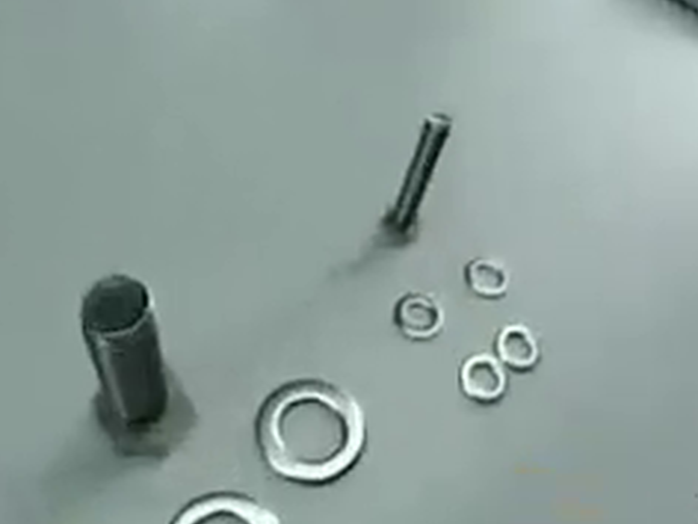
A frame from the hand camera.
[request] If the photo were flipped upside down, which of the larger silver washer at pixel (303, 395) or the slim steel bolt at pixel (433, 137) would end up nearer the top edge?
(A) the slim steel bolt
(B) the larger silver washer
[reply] B
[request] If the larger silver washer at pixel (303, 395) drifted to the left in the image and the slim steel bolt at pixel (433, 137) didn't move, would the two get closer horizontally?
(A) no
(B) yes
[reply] A
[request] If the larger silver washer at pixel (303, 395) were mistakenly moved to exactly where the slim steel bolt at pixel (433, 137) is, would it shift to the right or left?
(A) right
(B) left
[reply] A
